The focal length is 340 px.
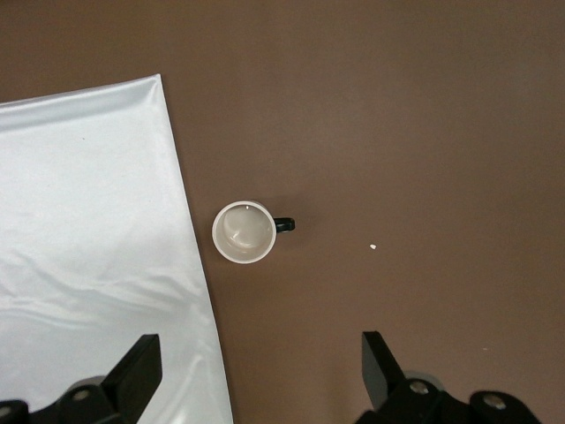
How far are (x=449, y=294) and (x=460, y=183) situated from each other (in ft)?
0.666

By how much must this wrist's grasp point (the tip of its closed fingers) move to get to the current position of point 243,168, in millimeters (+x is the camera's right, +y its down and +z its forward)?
(-60, -137, 422)

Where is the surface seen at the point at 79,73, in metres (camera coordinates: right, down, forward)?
(-0.339, -0.231, 0.560)

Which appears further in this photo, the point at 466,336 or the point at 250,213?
the point at 466,336

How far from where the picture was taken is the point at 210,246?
1.964 ft

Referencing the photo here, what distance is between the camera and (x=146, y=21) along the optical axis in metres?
0.555

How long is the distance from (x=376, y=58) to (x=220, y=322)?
534 millimetres

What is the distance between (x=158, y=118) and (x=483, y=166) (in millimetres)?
568

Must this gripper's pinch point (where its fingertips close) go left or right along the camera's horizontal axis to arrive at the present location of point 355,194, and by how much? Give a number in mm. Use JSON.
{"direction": "right", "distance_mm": 134}

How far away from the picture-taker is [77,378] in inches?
24.12

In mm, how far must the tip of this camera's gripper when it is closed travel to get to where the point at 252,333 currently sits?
483

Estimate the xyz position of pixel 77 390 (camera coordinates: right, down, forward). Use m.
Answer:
(-0.064, 0.055, 0.105)

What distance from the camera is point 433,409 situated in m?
0.095

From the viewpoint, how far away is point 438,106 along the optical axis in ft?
1.919

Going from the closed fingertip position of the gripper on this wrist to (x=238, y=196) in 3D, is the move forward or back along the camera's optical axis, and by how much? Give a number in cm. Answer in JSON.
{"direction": "forward", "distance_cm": 42.7}

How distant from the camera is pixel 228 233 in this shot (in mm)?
588

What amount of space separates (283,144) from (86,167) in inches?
13.25

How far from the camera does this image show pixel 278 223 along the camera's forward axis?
1.769ft

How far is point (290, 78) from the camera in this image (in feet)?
1.877

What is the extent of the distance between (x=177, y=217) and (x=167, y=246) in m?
0.055

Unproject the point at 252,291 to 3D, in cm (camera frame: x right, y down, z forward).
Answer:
(-5.8, 14.0, 61.0)

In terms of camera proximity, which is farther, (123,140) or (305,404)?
(305,404)

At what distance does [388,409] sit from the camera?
0.313 feet

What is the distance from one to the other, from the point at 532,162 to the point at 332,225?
0.374 m

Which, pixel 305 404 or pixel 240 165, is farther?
pixel 305 404
